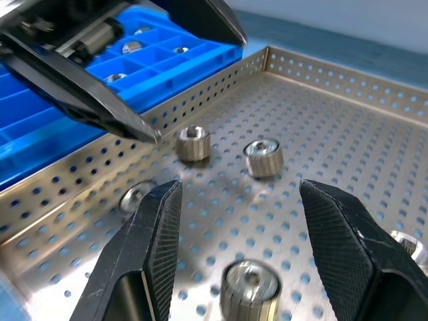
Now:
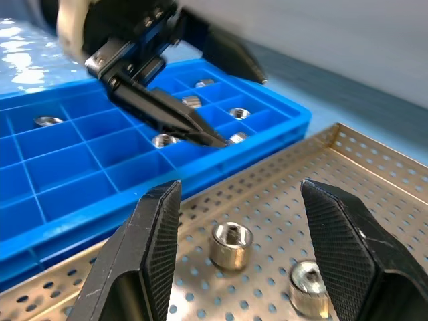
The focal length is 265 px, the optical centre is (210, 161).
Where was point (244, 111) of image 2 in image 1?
[184, 49]
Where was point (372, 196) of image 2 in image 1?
[304, 99]
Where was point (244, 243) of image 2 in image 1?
[202, 137]
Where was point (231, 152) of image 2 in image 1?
[178, 71]
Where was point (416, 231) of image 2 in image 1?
[339, 116]
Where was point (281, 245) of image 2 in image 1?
[235, 142]
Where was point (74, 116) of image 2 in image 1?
hidden
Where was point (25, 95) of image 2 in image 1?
out of view
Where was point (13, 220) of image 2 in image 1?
out of view
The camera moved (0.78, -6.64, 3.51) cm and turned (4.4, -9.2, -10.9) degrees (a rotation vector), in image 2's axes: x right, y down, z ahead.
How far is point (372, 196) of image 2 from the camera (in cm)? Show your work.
In image 1: (304, 99)
Lens distortion: small
Without the rotation = (304, 99) rotated by (-4.4, 9.2, 10.9) degrees = (363, 140)
Shift in y = 140 - 196 = -56 px
Pixels from centre = 140 - 161 = -21 px
Depth = (focal length × move down - pixels from centre × move ahead) / shift = (265 × (-6.64) - (-21) × 3.51) / (-56) = (-1759.6 - (-73.71)) / (-56) = -1685.89 / (-56) = 30.1 cm
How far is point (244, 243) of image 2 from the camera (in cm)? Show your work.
In image 1: (202, 137)
Lens distortion: small
Without the rotation = (202, 137) rotated by (-4.4, 9.2, 10.9) degrees = (247, 160)
Shift in y = 160 - 243 = -83 px
Pixels from centre = 160 - 161 = -1 px
Depth = (focal length × move down - pixels from centre × move ahead) / shift = (265 × (-6.64) - (-1) × 3.51) / (-83) = (-1759.6 - (-3.51)) / (-83) = -1756.09 / (-83) = 21.2 cm
